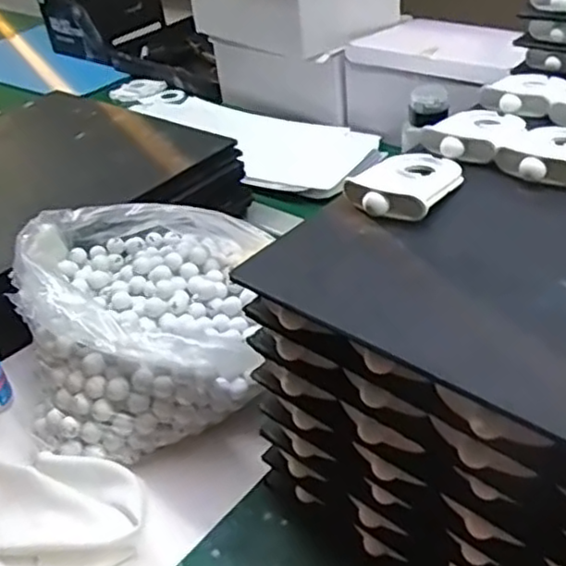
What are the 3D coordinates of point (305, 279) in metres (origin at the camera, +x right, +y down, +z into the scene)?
(0.013, -0.002, 0.375)

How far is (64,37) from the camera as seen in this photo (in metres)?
1.419

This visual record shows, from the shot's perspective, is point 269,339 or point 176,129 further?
point 176,129

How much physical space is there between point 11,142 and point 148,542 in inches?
23.16

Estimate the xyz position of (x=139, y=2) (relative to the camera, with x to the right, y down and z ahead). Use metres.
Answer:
(-0.286, -0.559, 1.329)

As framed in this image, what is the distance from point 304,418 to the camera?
42.1 centimetres

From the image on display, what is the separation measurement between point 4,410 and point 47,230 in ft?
0.513

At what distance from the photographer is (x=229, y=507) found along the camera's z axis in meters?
0.485

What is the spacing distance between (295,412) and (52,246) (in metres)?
0.294

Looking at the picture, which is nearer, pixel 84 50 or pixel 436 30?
pixel 436 30

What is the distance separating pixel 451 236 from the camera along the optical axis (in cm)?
39.9

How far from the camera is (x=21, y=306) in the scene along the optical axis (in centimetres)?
51.8

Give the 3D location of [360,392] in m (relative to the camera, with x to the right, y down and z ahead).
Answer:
(0.042, 0.059, 0.365)

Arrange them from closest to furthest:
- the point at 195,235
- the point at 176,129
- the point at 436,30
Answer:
the point at 195,235, the point at 176,129, the point at 436,30

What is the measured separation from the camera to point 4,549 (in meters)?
0.457

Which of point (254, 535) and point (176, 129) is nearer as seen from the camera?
point (254, 535)

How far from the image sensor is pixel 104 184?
71.6cm

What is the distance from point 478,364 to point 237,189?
21.41 inches

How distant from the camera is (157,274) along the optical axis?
593 mm

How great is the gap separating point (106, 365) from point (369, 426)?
21.9cm

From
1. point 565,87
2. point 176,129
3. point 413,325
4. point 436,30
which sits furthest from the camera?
point 436,30

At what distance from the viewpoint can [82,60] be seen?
1.442 metres

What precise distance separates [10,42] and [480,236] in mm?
1434
